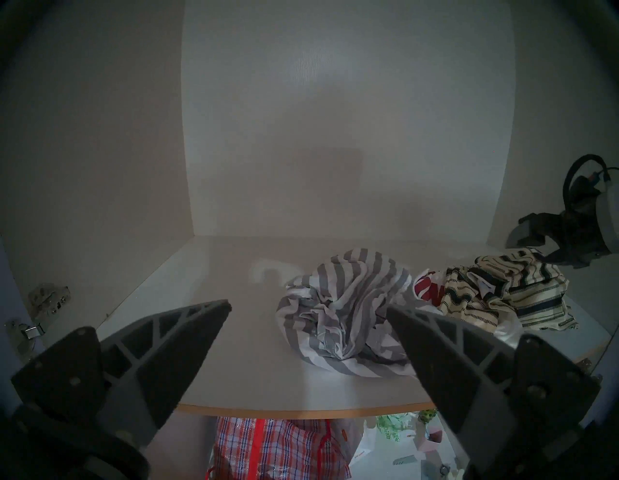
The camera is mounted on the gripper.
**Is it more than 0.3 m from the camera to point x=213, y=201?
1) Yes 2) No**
1

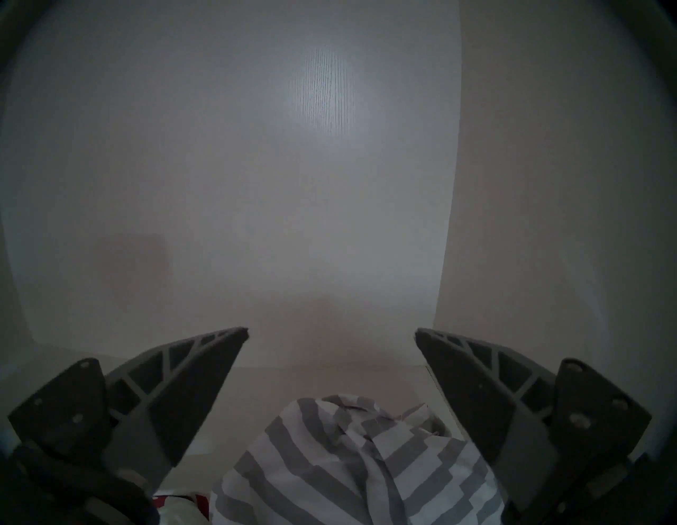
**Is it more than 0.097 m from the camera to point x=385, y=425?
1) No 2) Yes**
2

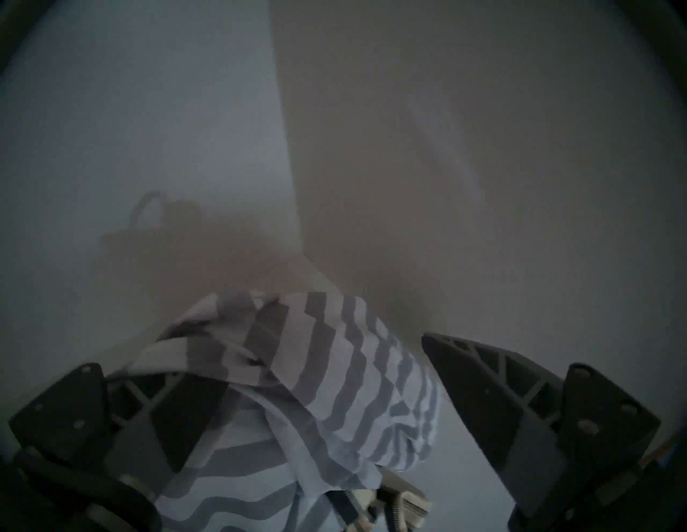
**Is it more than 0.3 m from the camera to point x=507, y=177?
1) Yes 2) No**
2

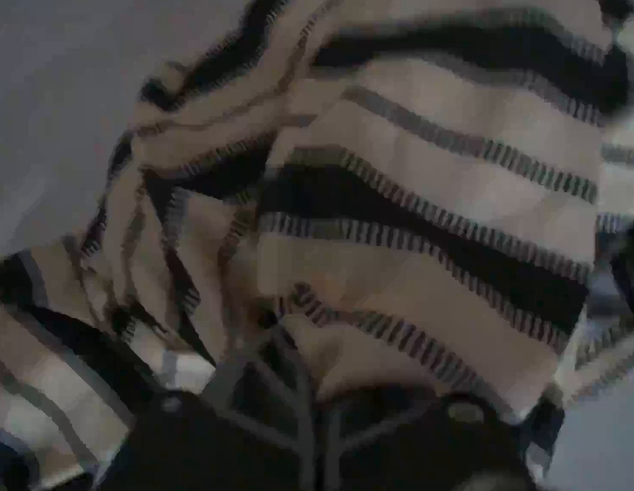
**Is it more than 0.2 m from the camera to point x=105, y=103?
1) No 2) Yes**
2

